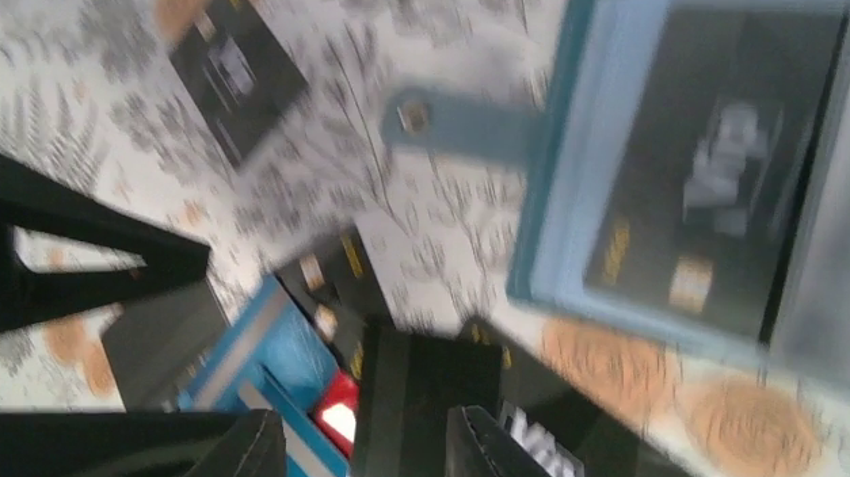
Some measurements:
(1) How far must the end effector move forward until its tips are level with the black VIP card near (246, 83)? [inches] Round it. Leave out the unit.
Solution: 8
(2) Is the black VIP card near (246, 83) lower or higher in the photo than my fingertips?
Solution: higher
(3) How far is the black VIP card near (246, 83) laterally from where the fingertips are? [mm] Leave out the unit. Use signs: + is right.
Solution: -61
